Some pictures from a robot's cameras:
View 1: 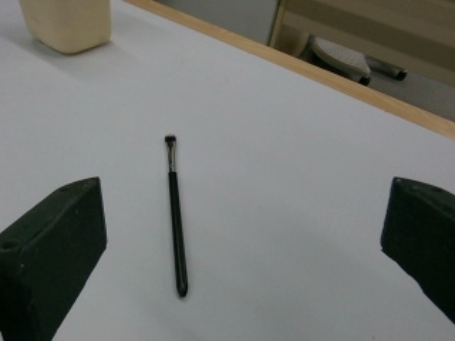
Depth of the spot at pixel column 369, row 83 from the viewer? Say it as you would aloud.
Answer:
one hundred eighty-three centimetres
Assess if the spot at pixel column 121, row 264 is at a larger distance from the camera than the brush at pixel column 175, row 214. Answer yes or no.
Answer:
no
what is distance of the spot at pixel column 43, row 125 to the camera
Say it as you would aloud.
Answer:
twenty-seven centimetres
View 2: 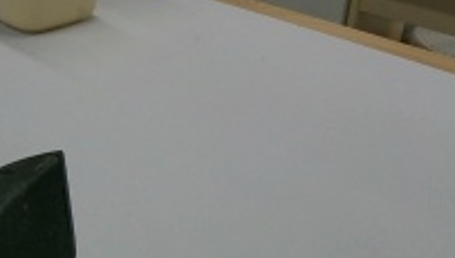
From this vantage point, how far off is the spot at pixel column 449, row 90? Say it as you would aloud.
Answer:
thirty-seven centimetres
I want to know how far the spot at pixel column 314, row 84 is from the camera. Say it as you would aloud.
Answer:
thirty-seven centimetres
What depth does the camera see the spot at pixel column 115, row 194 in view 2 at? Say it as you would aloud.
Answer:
twenty-five centimetres
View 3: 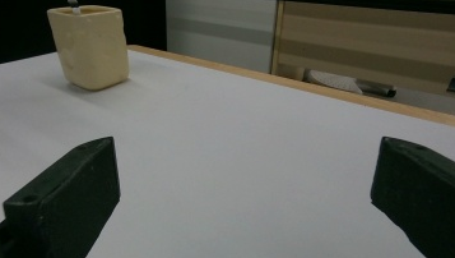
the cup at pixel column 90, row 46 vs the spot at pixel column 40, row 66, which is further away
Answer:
the spot at pixel column 40, row 66
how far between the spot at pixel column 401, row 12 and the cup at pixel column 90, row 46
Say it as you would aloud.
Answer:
one hundred twenty-seven centimetres
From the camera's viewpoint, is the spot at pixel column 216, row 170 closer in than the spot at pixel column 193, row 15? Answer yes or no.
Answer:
yes
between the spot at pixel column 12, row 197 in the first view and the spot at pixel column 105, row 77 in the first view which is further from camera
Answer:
the spot at pixel column 105, row 77 in the first view
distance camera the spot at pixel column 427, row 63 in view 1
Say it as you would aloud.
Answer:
one hundred twenty-five centimetres
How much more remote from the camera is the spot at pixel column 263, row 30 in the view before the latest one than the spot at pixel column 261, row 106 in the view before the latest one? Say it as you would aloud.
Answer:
thirteen centimetres
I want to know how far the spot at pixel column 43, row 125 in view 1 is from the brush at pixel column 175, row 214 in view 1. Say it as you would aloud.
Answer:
fifteen centimetres
